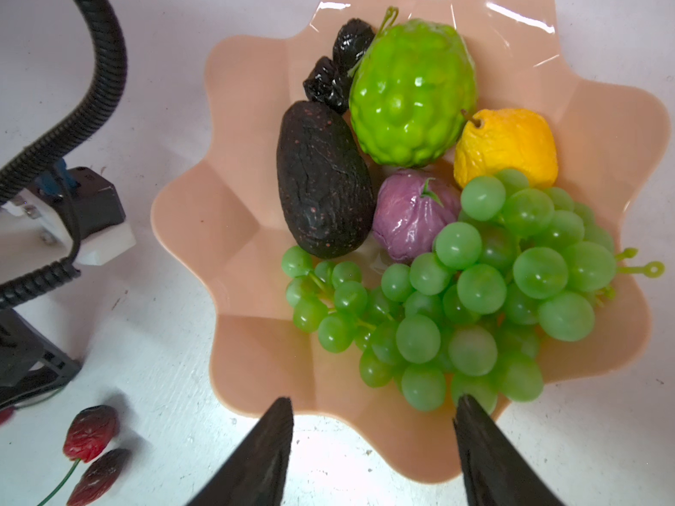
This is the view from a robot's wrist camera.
To move the view from the yellow lemon-like fruit @ x=512, y=139 over to the avocado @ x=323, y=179, should the frame pan left or right?
Left.
A robot computes the horizontal offset from the yellow lemon-like fruit @ x=512, y=139 to the avocado in image pixels, with x increasing rightward. Is that offset negative or positive?
Negative.
If this photo were mirrored side-to-side, on which side of centre would the bowl @ x=218, y=221 be: left or right?
Right.
